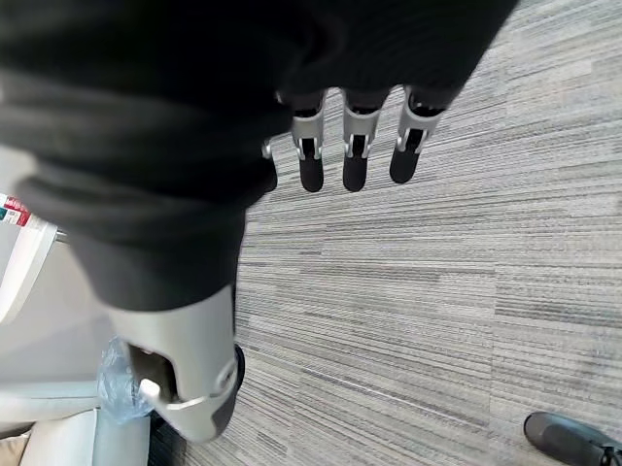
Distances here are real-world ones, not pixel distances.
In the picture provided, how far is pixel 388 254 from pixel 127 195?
0.716 m

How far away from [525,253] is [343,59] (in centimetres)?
63.4

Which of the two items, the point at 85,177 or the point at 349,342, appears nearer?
the point at 85,177

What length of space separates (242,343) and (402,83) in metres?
1.002

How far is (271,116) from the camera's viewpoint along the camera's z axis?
0.206ft

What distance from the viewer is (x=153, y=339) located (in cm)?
7.1

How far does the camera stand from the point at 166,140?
51 millimetres

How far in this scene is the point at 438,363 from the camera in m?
0.604

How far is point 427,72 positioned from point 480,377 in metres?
0.634

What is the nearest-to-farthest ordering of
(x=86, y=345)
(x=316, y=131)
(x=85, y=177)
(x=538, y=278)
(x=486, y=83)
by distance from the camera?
(x=85, y=177) → (x=316, y=131) → (x=538, y=278) → (x=486, y=83) → (x=86, y=345)

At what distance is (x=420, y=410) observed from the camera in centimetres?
60.4

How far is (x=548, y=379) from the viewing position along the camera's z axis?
0.492m

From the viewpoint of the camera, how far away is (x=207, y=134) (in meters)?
0.055

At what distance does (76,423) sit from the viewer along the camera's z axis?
0.839 m

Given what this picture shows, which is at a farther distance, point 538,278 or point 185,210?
point 538,278

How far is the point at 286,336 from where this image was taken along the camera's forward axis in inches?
34.56

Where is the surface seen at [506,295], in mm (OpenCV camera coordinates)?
(382, 89, 557)

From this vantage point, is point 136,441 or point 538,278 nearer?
point 538,278

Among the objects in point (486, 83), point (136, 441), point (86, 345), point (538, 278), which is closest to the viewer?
point (538, 278)

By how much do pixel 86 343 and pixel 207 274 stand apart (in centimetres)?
163.1

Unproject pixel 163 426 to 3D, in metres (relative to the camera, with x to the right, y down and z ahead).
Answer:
(-0.486, 0.655, 1.109)

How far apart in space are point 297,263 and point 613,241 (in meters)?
0.667

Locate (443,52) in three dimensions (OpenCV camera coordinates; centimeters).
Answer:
(3.2, -4.2, 6.6)
